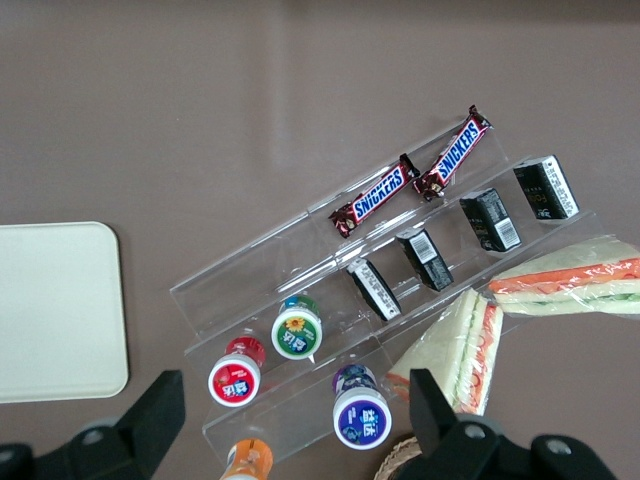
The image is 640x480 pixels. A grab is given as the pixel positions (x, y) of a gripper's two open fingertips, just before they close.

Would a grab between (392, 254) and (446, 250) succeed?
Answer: Yes

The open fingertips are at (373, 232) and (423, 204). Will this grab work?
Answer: No

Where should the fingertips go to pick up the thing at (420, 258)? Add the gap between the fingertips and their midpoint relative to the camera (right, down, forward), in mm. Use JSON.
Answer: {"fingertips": [[404, 267], [439, 246]], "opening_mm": 50, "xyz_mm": [119, 20, 471]}

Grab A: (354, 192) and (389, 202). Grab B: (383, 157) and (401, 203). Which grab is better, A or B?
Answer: B

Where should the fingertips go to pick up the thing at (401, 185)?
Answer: [[360, 183], [383, 211]]

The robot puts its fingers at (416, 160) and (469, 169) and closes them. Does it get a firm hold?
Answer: Yes

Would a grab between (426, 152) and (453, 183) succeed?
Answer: No

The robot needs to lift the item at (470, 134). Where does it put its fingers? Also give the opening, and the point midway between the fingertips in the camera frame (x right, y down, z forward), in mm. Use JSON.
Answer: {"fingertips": [[434, 144], [463, 167]], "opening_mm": 53, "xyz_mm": [181, -123, 558]}

